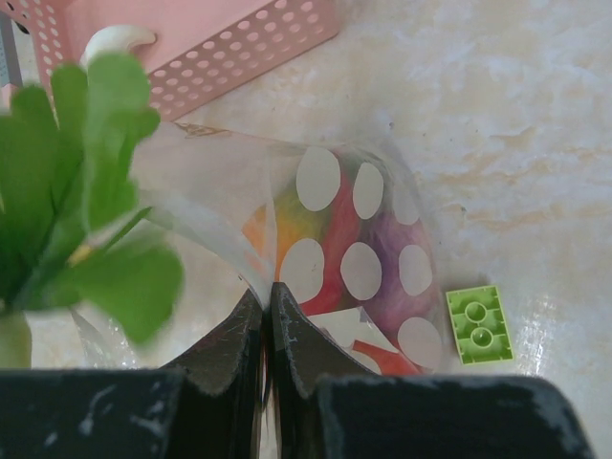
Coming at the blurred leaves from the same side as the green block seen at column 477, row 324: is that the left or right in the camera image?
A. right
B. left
A
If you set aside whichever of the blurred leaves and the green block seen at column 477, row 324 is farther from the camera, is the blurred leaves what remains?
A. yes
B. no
A
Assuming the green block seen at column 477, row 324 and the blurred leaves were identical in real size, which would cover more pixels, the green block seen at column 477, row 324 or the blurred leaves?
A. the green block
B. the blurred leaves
B
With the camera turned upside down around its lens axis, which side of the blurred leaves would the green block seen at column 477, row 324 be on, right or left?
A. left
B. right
A
